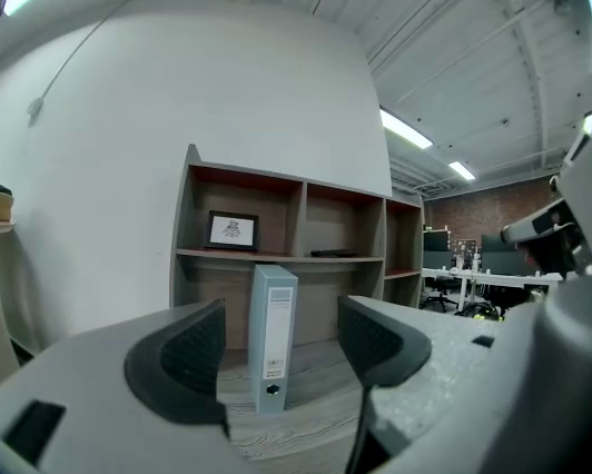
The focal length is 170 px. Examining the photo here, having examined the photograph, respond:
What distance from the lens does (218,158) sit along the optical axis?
1.560ft

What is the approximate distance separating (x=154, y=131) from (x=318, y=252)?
2.255 feet

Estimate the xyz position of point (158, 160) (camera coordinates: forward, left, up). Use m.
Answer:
(0.403, 0.441, 0.240)

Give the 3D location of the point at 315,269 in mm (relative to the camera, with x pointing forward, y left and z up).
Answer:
(588, -69, -115)

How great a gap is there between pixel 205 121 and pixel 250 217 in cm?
38.5

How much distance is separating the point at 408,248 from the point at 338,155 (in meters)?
0.51

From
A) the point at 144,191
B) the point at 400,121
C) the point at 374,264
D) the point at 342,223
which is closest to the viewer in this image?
the point at 144,191

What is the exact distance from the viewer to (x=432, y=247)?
6.950 ft

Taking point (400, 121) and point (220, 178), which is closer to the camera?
point (220, 178)

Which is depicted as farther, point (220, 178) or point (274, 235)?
point (274, 235)

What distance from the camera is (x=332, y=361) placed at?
48.3 cm

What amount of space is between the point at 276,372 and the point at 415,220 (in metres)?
0.74

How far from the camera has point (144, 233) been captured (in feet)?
1.30

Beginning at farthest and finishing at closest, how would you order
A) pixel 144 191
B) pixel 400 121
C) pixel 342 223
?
1. pixel 400 121
2. pixel 342 223
3. pixel 144 191

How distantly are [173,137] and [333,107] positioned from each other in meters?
0.70

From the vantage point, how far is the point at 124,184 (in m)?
0.36

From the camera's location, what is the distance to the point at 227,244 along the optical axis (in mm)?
452

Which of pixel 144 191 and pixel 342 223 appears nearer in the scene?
pixel 144 191

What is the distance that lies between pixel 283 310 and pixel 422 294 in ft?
12.19

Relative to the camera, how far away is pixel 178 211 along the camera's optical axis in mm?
319

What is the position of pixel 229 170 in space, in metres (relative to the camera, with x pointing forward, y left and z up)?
(0.369, 0.161, 0.161)

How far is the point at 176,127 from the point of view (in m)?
0.42

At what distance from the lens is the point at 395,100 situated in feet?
5.17
